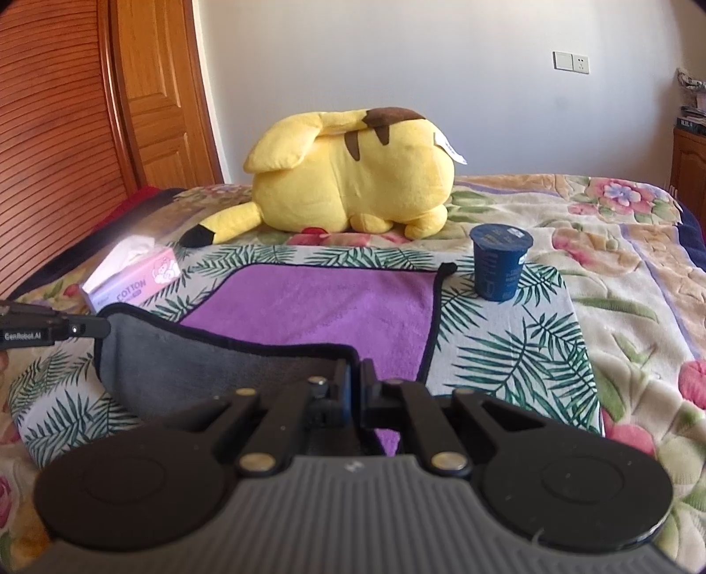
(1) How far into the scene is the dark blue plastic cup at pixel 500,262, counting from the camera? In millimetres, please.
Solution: 301
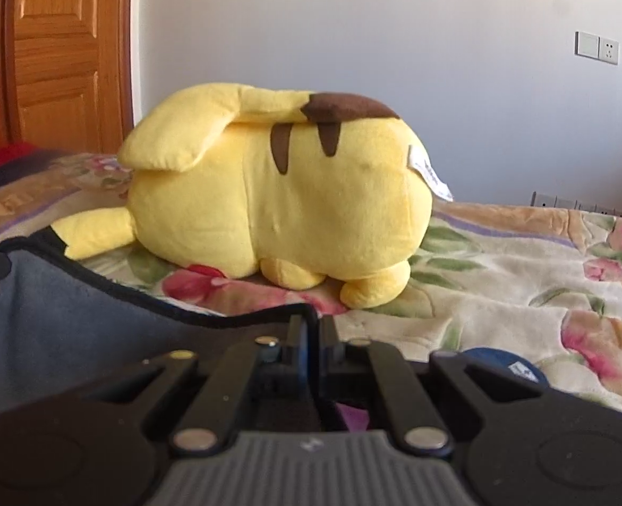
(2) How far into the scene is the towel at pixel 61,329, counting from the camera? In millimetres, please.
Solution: 193
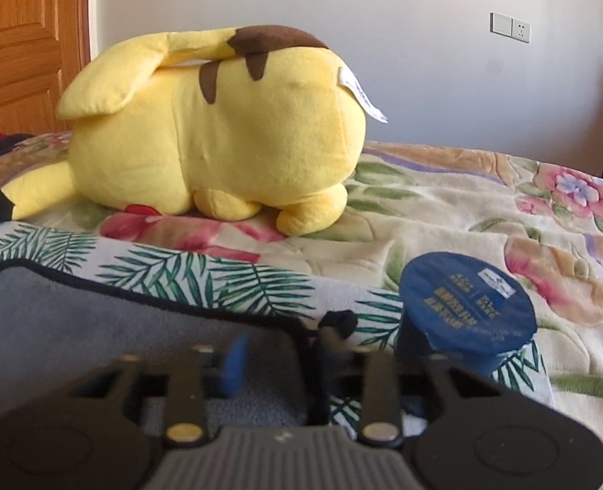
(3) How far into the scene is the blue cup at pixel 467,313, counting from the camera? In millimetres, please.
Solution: 127
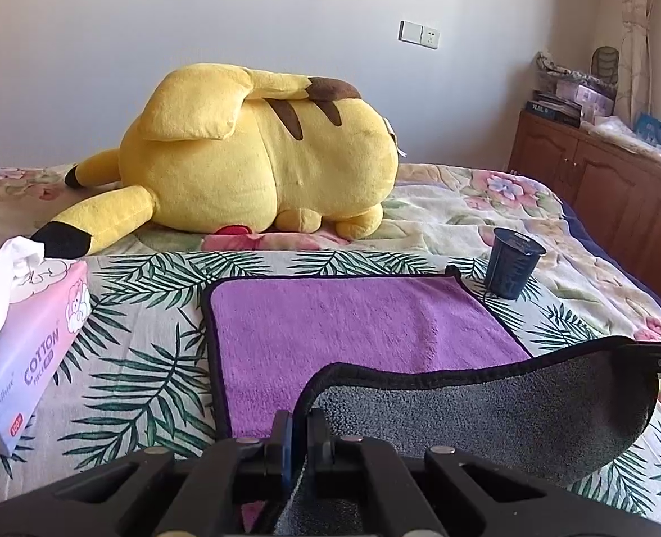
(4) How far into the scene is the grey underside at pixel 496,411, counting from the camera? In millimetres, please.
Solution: 192
